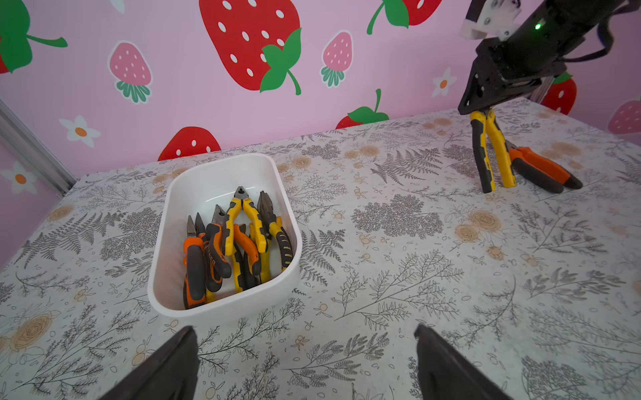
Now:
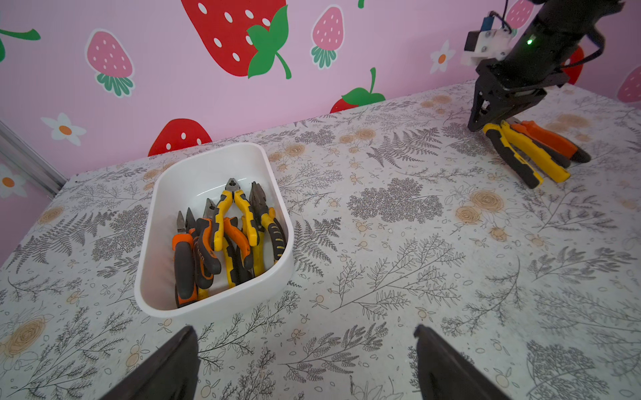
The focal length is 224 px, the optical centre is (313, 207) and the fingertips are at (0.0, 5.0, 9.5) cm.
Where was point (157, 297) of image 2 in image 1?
[168, 298]
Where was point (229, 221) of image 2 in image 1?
[238, 228]
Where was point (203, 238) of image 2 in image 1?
[214, 243]
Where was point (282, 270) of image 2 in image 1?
[289, 278]
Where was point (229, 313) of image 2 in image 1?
[235, 317]
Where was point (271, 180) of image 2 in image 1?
[280, 190]
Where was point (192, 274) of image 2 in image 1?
[203, 277]
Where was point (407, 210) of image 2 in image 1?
[409, 226]
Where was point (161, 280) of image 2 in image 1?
[171, 281]
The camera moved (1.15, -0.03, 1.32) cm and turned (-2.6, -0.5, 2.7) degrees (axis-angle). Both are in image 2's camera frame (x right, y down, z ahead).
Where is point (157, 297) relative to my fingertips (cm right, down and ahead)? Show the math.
In image 1: (168, 298)
Lens distortion: small
Corrected for the turn = (168, 298) rotated by (2.6, 0.5, -2.7) degrees = (177, 292)
Disparity in x = 177 − 157 = 20 px
Pixels from centre = 177 − 313 = -136 px
Depth = (focal length × move right − pixels from centre × move ahead) / disparity = (224 × 1.15 − (-136) × 1.32) / 20 = (257.6 − (-179.52)) / 20 = 437.12 / 20 = 21.9 cm
Right of the camera ≈ -15.1 cm
Down from the camera ≈ 8.2 cm
From the fingertips = (right, down, depth) − fingertips = (-15.1, 8.2, 21.9) − (0.0, 5.0, 9.5) = (-15.1, 3.2, 12.4) cm
Between the fingers? no
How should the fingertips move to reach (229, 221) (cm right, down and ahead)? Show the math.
In image 1: (238, 228)
Lens distortion: small
Corrected for the turn = (238, 228) rotated by (2.6, 0.5, -2.7) degrees = (241, 221)
Disparity in x = 241 − 229 = 12 px
Pixels from centre = 241 − 313 = -72 px
Depth = (focal length × move right − pixels from centre × move ahead) / disparity = (224 × 1.15 − (-72) × 1.32) / 12 = (257.6 − (-95.04)) / 12 = 352.64 / 12 = 29.4 cm
Right of the camera = (x − centre x) × depth / focal length = (229 − 313) × 29.4 / 224 = -11.0 cm
Down from the camera = (y − centre y) × depth / focal length = (221 − 207) × 29.4 / 224 = 1.8 cm
From the fingertips = (right, down, depth) − fingertips = (-11.0, 1.8, 29.4) − (0.0, 5.0, 9.5) = (-11.0, -3.2, 19.9) cm
Between the fingers? no
